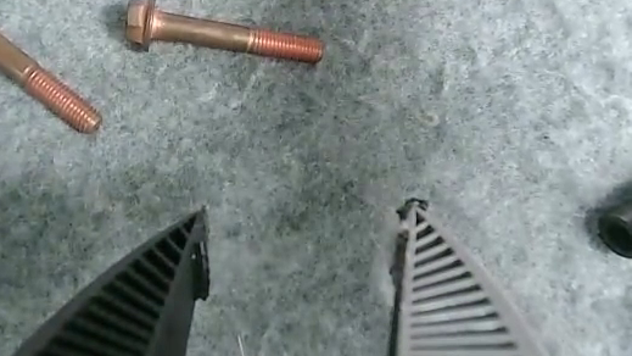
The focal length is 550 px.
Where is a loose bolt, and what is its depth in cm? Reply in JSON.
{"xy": [218, 37], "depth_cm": 20.6}
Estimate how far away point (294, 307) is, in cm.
18.7
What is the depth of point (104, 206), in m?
0.189
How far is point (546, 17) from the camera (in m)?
0.236
